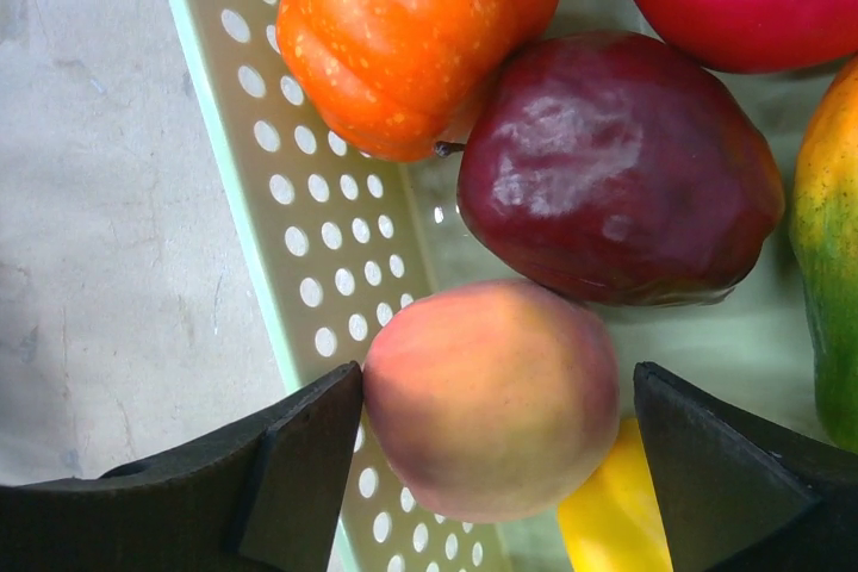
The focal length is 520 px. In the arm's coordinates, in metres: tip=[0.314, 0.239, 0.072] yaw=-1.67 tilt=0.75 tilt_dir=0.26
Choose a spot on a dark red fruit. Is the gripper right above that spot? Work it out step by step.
Dark red fruit: at (620, 187)
Where the gripper would land: (498, 384)
Error right in the picture ≈ 0.034 m
Error up in the picture ≈ 0.054 m
Picture right, in the arm's axes = (cos(yaw), sin(yaw)) = (cos(-1.67), sin(-1.67)) = (-0.099, -0.995)
Picture up, in the arm's axes = (-sin(yaw), cos(yaw)) = (0.995, -0.099)
Move = error right × picture right + error up × picture up = 0.034 × (-0.099, -0.995) + 0.054 × (0.995, -0.099) = (0.050, -0.039) m
Target = tip + move = (0.314, 0.239) + (0.050, -0.039) = (0.364, 0.200) m
Length of the move = √(0.050² + (-0.039)²) = 0.063 m
Lined up (within 0.02 m)? 0.063 ≥ 0.02, so no
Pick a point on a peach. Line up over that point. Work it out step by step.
Peach: at (490, 372)
Where the gripper would land: (498, 384)
Error right in the picture ≈ 0.003 m
Error up in the picture ≈ 0.008 m
Picture right, in the arm's axes = (cos(yaw), sin(yaw)) = (cos(-1.67), sin(-1.67)) = (-0.099, -0.995)
Picture up, in the arm's axes = (-sin(yaw), cos(yaw)) = (0.995, -0.099)
Move = error right × picture right + error up × picture up = 0.003 × (-0.099, -0.995) + 0.008 × (0.995, -0.099) = (0.008, -0.004) m
Target = tip + move = (0.314, 0.239) + (0.008, -0.004) = (0.322, 0.235) m
Length of the move = √(0.008² + (-0.004)²) = 0.009 m
Lined up before moving (within 0.02 m)? 0.009 < 0.02, so yes
